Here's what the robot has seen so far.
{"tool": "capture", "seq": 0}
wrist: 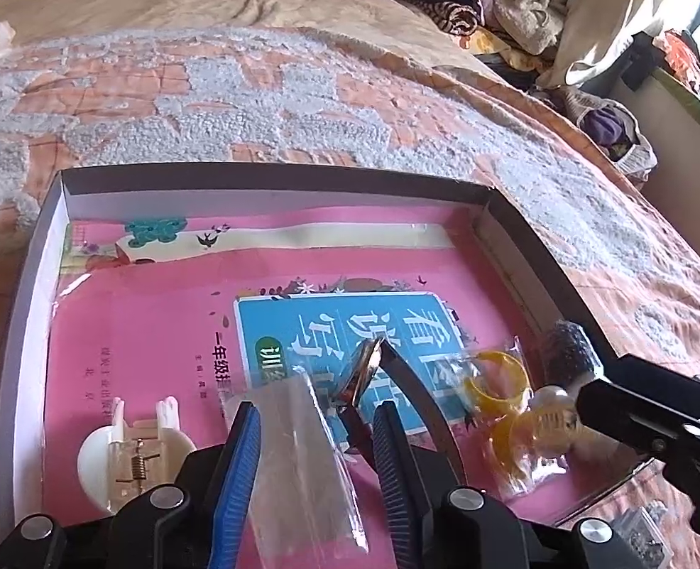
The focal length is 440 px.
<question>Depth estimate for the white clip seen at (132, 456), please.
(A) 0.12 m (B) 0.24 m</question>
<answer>(A) 0.12 m</answer>
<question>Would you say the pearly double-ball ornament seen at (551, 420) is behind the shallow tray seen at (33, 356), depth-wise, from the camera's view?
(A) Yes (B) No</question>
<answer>(A) Yes</answer>
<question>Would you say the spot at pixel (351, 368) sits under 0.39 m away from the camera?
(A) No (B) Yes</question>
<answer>(B) Yes</answer>
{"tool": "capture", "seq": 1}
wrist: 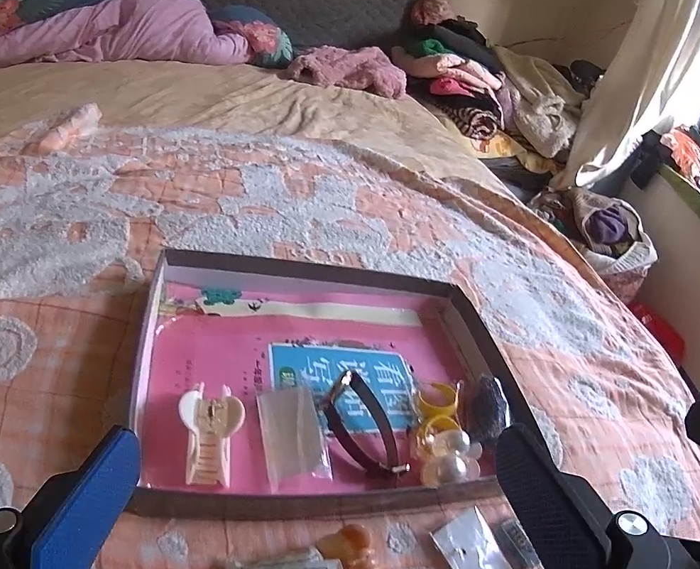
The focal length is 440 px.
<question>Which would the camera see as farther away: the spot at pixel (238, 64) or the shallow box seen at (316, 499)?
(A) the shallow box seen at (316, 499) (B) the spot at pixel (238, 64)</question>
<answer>(B) the spot at pixel (238, 64)</answer>
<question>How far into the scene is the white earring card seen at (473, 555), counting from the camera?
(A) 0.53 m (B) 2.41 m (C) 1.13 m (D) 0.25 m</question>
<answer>(D) 0.25 m</answer>
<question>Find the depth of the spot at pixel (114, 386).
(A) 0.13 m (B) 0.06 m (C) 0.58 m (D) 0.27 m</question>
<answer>(D) 0.27 m</answer>
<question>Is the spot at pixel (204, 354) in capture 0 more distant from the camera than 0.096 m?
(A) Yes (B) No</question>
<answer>(A) Yes</answer>
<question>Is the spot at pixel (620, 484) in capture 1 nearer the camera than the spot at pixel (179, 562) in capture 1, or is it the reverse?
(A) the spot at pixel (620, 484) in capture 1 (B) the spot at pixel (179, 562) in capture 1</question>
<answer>(B) the spot at pixel (179, 562) in capture 1</answer>
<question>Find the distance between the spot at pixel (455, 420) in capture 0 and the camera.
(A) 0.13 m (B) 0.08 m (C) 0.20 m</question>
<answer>(C) 0.20 m</answer>
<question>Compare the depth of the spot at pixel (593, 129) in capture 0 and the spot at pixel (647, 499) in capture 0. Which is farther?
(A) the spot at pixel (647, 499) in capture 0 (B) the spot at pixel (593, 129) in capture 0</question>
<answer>(B) the spot at pixel (593, 129) in capture 0</answer>
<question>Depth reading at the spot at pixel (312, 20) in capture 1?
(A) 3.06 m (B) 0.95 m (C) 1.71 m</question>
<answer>(C) 1.71 m</answer>
